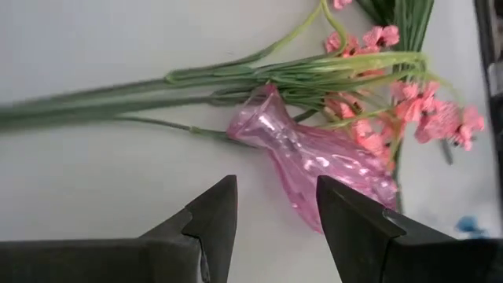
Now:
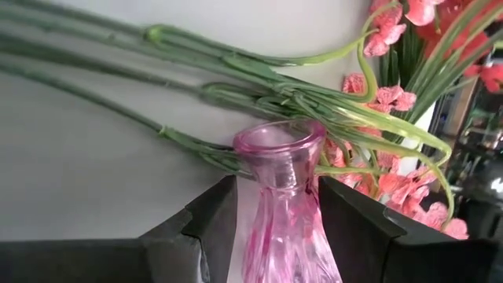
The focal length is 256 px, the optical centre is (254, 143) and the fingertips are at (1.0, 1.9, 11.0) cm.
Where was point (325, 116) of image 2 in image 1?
[312, 80]
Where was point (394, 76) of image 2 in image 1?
[386, 11]
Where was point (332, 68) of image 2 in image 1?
[310, 38]
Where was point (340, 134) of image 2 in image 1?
[335, 88]
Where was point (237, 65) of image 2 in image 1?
[223, 74]
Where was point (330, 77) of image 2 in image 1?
[312, 45]
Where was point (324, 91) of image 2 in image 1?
[294, 63]
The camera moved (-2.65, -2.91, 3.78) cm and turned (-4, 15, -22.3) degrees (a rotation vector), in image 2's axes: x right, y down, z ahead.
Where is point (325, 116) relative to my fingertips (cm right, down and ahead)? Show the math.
In image 1: (312, 80)
Lens distortion: small
With the camera's turn undone = (312, 80) rotated by (4, -15, 22.3) degrees = (269, 77)
Shift in x = 269 - 325 = -56 px
Pixels from centre = 269 - 254 = 15 px
Depth = (focal length * move right - pixels from centre * move ahead) / shift = (256 * (-2.65) - 15 * 3.78) / (-56) = (-678.4 - 56.7) / (-56) = -735.1 / (-56) = 13.1 cm
Right of the camera = (x - centre x) * depth / focal length = (325 - 254) * 13.1 / 256 = 3.6 cm
Down from the camera = (y - centre y) * depth / focal length = (116 - 143) * 13.1 / 256 = -1.4 cm
Offset = (right, down, depth) - fingertips = (3.6, -1.4, 13.1) - (1.0, 1.9, 11.0) = (2.6, -3.3, 2.1) cm
If I closed now, would that point be between the fingertips? no
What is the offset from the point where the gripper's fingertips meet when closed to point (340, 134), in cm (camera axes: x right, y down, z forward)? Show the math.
In image 1: (335, 88)
Lens distortion: small
With the camera's turn undone = (335, 88) rotated by (4, -15, 22.3) degrees = (285, 94)
Shift in x = 285 - 340 = -55 px
Pixels from centre = 285 - 254 = 31 px
Depth = (focal length * move right - pixels from centre * move ahead) / shift = (256 * (-2.65) - 31 * 3.78) / (-55) = (-678.4 - 117.18) / (-55) = -795.58 / (-55) = 14.5 cm
Right of the camera = (x - centre x) * depth / focal length = (340 - 254) * 14.5 / 256 = 4.9 cm
Down from the camera = (y - centre y) * depth / focal length = (134 - 143) * 14.5 / 256 = -0.5 cm
Offset = (right, down, depth) - fingertips = (4.9, -0.5, 14.5) - (1.0, 1.9, 11.0) = (3.9, -2.4, 3.5) cm
If I closed now, would that point be between the fingertips? no
